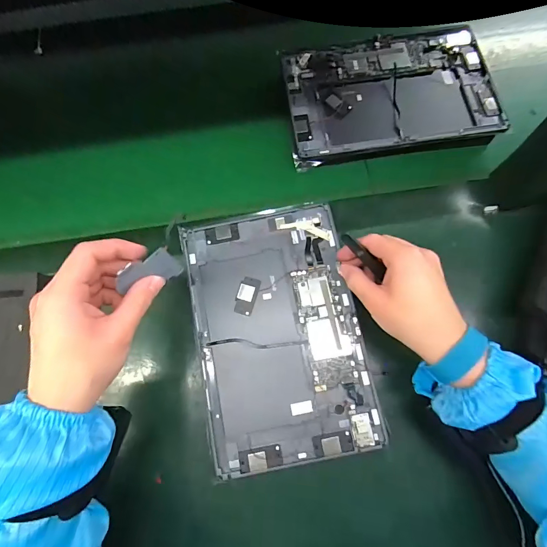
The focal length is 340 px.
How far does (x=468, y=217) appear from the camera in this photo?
38.6cm

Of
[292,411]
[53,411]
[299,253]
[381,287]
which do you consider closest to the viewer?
[53,411]

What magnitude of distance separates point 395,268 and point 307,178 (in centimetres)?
19.1

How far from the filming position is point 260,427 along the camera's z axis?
1.106 feet

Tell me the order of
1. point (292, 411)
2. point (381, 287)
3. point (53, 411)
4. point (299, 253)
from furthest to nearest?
point (299, 253) > point (292, 411) > point (381, 287) > point (53, 411)

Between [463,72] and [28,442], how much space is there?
57.6 centimetres

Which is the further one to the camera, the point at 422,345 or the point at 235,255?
the point at 235,255

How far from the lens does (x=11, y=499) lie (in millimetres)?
200

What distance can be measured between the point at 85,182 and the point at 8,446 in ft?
1.118

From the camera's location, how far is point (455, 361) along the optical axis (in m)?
0.277

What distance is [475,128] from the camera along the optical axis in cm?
41.1

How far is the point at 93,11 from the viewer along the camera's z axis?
498 mm

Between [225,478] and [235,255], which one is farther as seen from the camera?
[235,255]

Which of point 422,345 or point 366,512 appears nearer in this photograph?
point 422,345

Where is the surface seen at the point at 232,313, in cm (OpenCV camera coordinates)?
(-4.4, 4.3, 36.2)

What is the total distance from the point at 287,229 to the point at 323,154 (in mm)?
106

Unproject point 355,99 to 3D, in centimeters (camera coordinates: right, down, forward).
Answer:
(10.2, -21.7, 42.9)

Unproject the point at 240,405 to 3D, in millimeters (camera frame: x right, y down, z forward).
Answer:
(-33, 132, 343)

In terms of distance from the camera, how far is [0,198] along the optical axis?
43.1 cm

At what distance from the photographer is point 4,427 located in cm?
21.1

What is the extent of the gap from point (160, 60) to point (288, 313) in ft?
1.709

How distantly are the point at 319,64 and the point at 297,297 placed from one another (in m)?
0.313

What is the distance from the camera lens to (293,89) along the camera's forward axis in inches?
17.15
